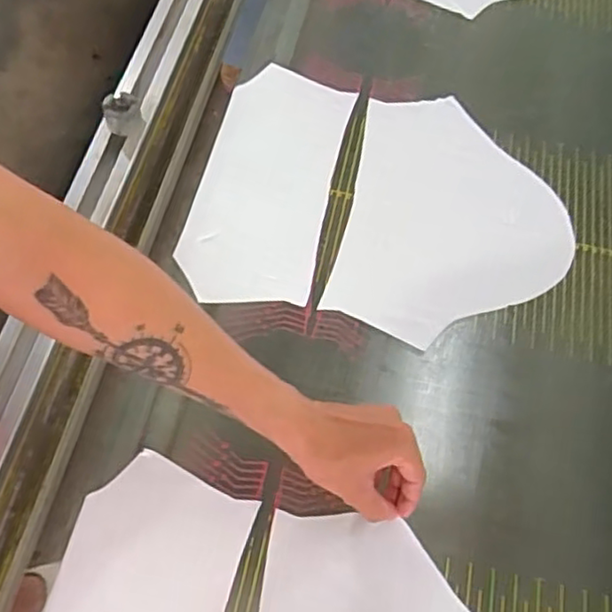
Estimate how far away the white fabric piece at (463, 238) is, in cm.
71.2
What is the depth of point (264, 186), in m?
0.729
